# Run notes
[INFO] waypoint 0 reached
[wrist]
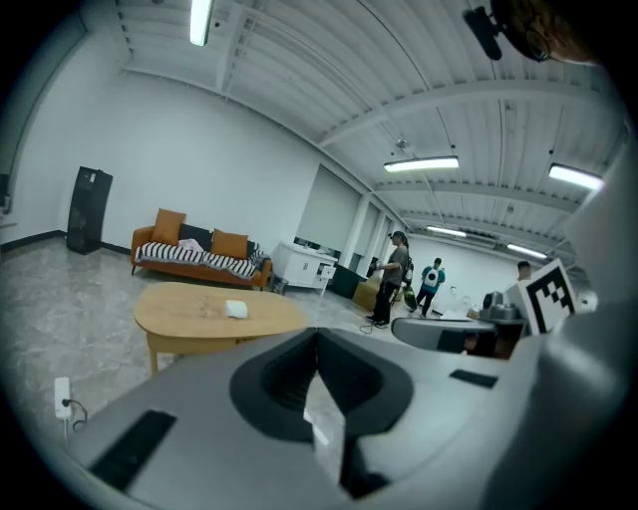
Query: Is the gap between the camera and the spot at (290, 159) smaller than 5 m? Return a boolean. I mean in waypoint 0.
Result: true
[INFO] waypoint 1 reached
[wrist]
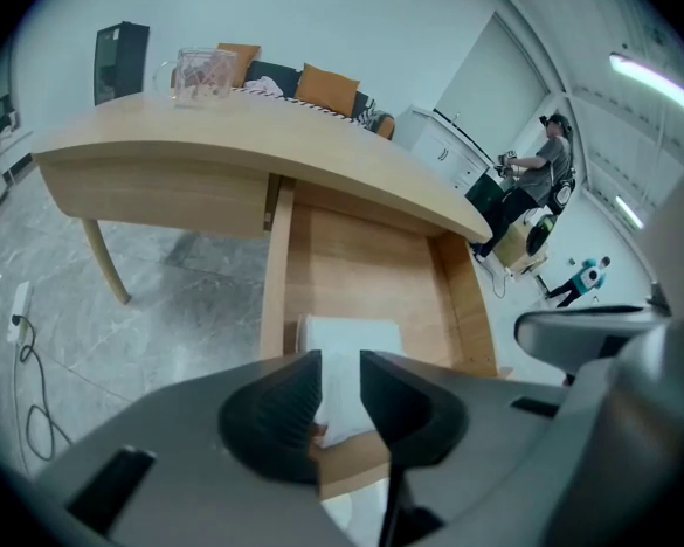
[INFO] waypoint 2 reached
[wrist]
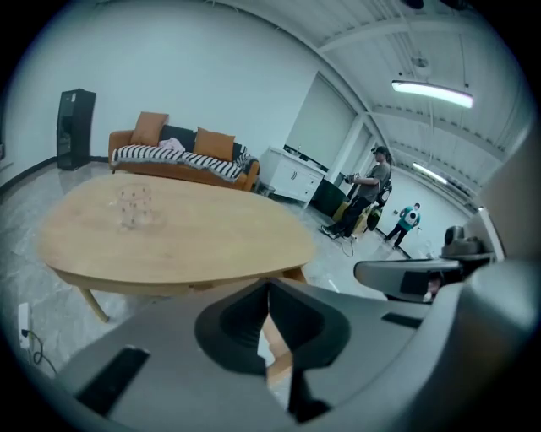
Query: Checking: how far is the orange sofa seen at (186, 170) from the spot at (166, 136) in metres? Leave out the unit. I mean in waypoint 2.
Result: 0.76
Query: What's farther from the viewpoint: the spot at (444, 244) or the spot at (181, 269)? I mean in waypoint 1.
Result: spot at (181, 269)
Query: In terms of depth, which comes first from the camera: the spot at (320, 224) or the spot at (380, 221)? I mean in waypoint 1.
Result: spot at (320, 224)
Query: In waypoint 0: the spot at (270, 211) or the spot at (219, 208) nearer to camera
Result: spot at (219, 208)
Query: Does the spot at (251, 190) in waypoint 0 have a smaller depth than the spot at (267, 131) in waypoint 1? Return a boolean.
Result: false
